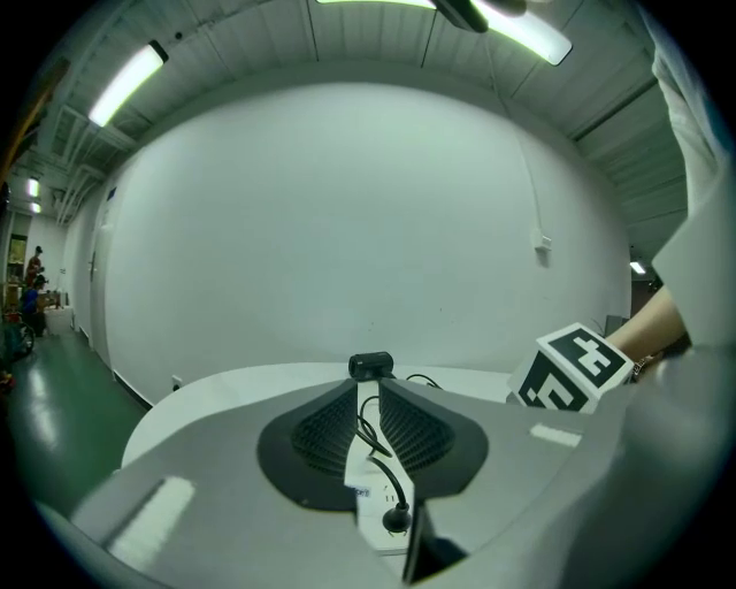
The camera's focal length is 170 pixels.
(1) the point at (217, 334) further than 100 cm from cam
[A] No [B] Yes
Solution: [A] No
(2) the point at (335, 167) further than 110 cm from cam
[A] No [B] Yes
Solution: [A] No
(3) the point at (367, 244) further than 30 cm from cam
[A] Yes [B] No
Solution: [A] Yes
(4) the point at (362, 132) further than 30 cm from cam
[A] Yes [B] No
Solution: [A] Yes
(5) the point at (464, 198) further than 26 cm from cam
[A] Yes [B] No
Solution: [A] Yes
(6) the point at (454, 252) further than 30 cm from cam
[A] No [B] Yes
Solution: [B] Yes
